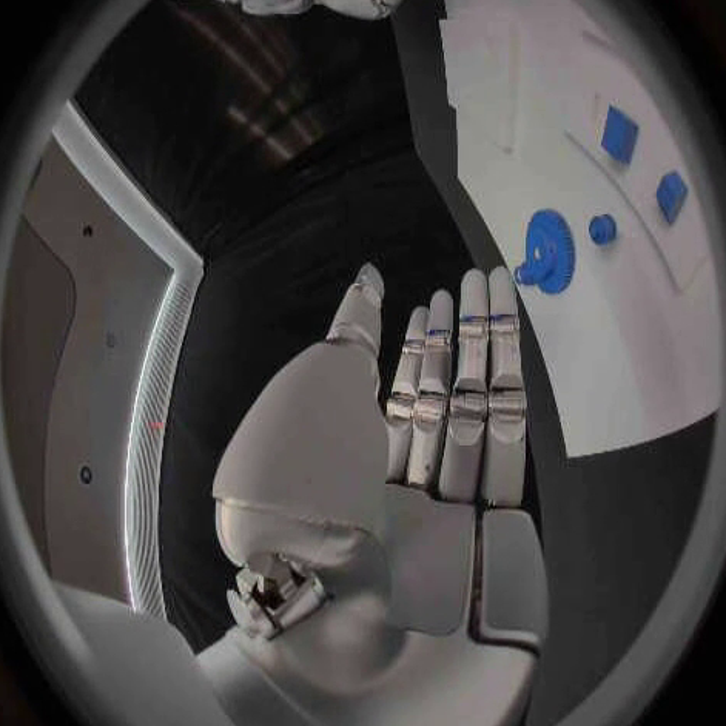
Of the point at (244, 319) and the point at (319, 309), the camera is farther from the point at (244, 319).
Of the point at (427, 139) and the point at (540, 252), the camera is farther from the point at (427, 139).
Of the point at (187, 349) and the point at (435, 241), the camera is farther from the point at (187, 349).
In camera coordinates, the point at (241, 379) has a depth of eighty-eight centimetres.
